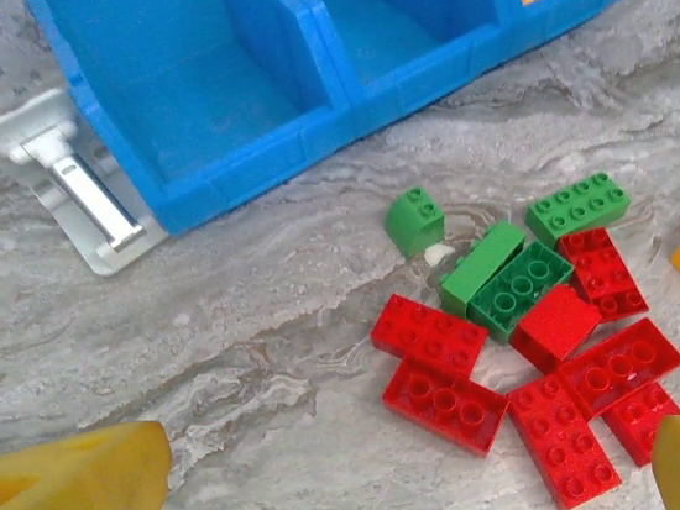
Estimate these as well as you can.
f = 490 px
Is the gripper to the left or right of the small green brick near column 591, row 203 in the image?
left
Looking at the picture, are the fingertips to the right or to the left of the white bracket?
right
